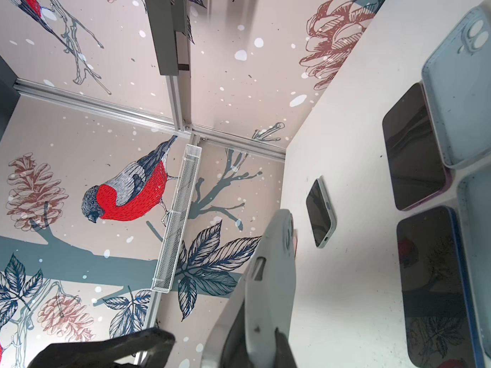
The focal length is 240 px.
required jaw opening for the black phone at column 418, row 173 (inches): 2.6
